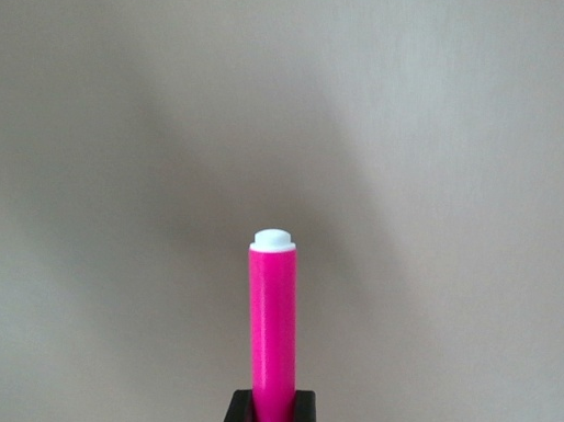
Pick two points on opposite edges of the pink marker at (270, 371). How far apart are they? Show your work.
Physical span ~ 1.5 cm
Edges: (251, 371), (295, 371)
Span in the image = 295 - 251 = 44 px
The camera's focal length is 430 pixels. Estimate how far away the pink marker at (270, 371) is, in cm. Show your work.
Depth = focal length * physical span / span in the image = 430 * 1.5 / 44 = 14.7 cm
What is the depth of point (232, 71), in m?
0.303
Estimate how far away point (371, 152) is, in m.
0.308
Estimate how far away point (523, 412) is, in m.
0.354
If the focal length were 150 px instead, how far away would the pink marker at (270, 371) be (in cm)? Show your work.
Depth = focal length * physical span / span in the image = 150 * 1.5 / 44 = 5.1 cm
